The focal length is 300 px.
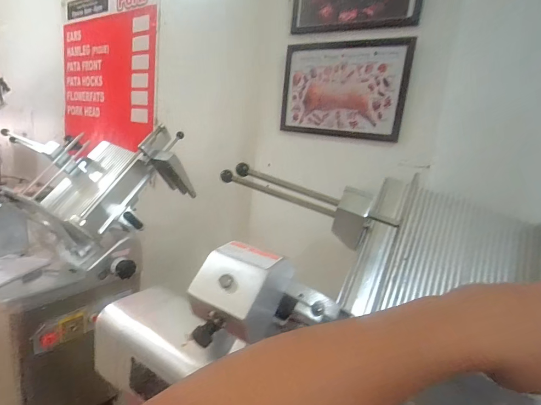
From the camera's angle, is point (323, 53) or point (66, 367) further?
point (66, 367)

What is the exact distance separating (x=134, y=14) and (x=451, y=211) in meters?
1.630

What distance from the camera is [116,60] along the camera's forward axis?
1.610m

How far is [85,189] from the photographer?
3.768 feet

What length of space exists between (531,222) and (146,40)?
160.7 centimetres

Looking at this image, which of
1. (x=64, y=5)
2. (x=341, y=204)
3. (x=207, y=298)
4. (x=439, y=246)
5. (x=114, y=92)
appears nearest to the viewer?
(x=207, y=298)

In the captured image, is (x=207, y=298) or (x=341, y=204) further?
(x=341, y=204)

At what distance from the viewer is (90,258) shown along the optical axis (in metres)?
1.027

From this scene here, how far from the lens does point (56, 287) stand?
92.1 cm

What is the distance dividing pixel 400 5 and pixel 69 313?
4.207 feet

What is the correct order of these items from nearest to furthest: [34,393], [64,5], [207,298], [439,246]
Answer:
1. [207,298]
2. [439,246]
3. [34,393]
4. [64,5]

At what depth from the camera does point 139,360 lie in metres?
0.497

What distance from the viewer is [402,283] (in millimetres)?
532

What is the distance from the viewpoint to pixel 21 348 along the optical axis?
0.880 metres

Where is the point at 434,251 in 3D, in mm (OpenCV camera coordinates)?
(302, 91, 560)

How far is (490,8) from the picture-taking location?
70.7 centimetres

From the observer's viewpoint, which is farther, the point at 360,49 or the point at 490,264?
the point at 360,49

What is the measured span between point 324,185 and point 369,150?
6.87 inches

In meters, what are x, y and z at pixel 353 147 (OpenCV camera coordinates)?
(0.235, -0.155, 0.865)

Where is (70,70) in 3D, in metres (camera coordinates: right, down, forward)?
(-1.196, -0.792, 1.828)

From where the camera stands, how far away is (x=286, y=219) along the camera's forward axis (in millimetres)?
1011

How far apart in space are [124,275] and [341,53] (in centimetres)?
97.9

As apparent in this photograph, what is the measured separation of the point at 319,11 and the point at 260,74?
0.253 metres
